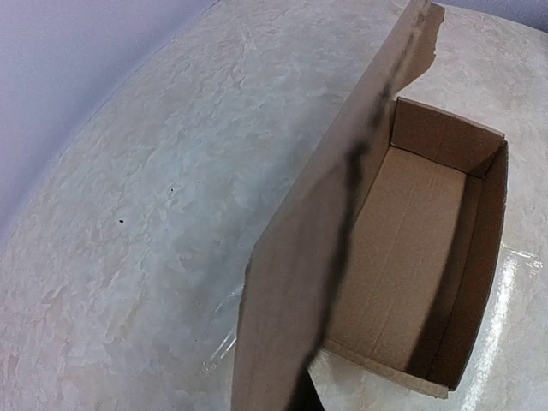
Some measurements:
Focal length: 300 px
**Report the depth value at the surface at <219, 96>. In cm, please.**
about 35.9 centimetres

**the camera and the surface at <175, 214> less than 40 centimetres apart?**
yes

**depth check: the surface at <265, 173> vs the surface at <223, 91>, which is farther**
the surface at <223, 91>

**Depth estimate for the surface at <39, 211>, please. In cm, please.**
about 35.2 centimetres

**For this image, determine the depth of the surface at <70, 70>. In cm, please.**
about 40.2 centimetres

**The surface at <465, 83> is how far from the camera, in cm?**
about 27.4 centimetres

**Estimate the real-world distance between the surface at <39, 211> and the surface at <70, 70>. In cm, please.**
about 24.6 centimetres

